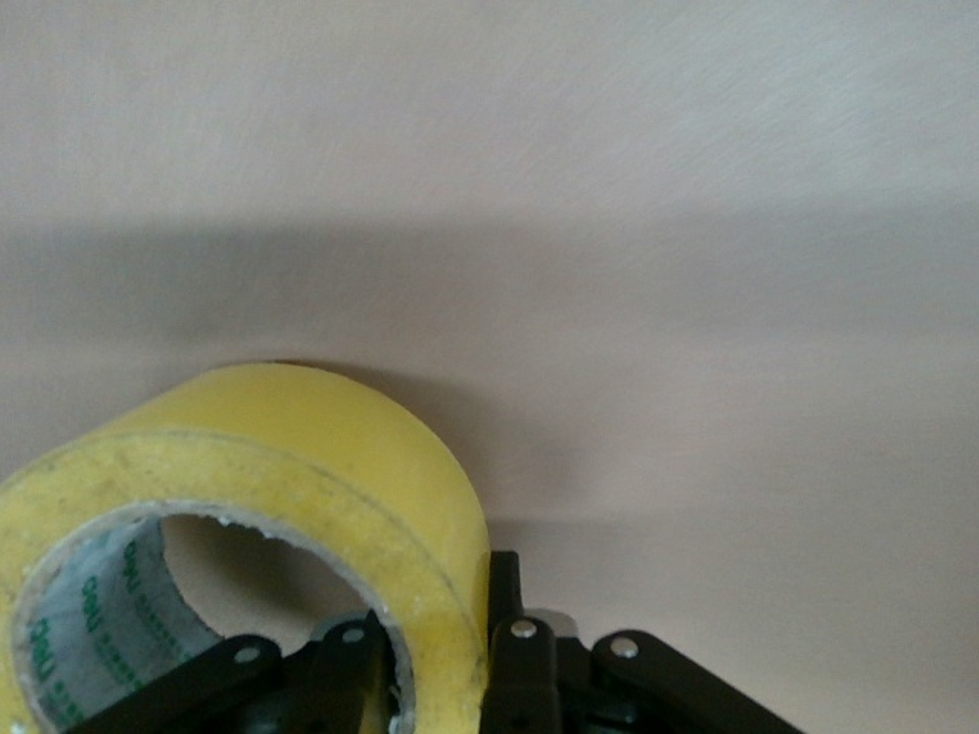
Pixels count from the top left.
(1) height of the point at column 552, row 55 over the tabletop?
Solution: around 0.0 cm
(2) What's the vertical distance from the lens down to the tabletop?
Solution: around 14.2 cm
